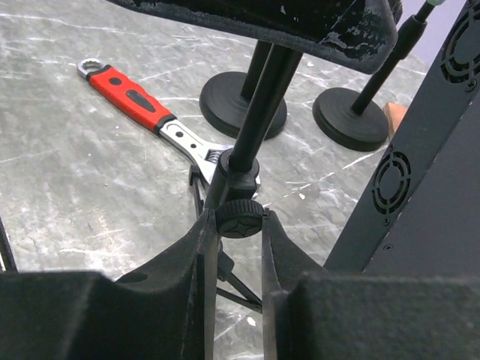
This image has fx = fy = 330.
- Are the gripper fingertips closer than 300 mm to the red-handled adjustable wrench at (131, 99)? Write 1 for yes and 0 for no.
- 1
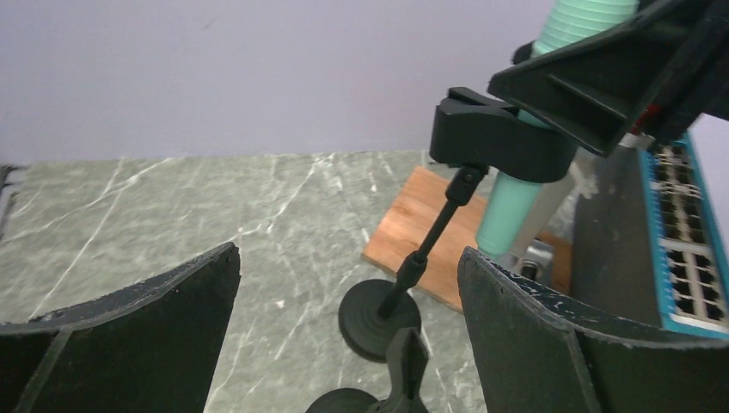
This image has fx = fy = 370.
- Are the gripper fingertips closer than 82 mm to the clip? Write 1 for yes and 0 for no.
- 0
